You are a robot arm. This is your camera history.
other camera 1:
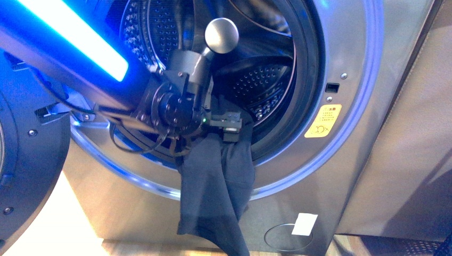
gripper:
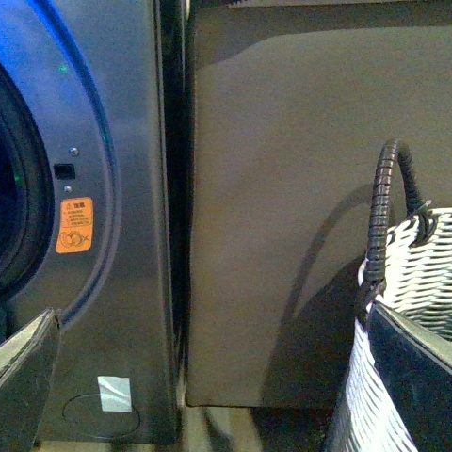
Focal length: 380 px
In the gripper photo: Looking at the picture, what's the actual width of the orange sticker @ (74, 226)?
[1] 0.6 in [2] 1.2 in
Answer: 2
